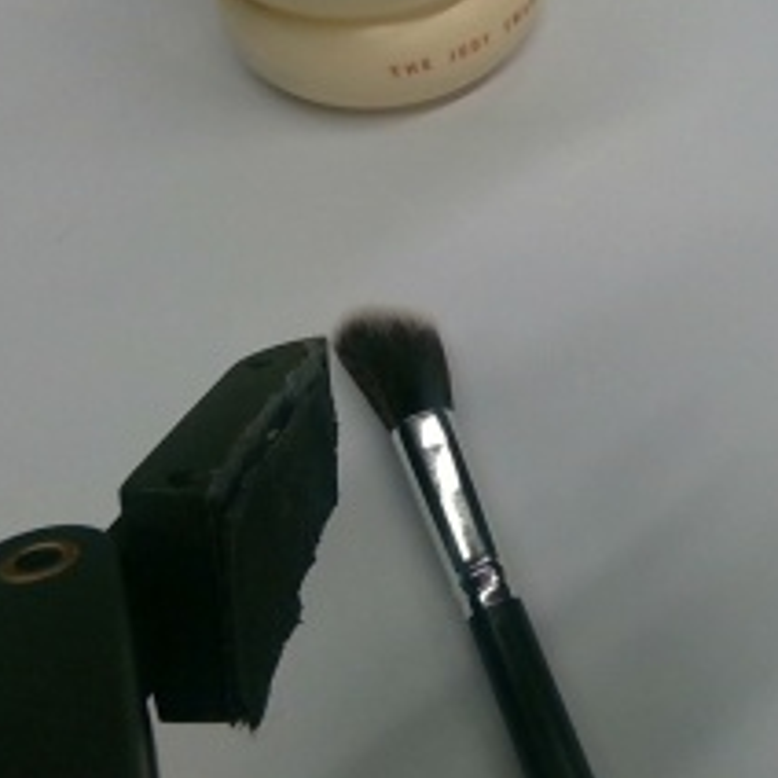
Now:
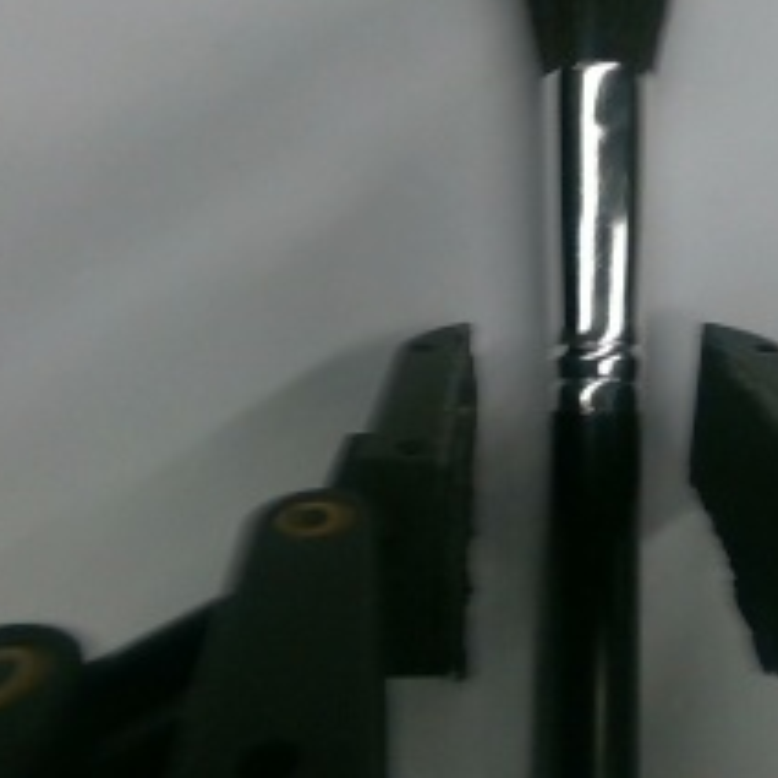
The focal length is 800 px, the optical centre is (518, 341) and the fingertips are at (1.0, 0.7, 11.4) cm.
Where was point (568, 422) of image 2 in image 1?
[479, 619]
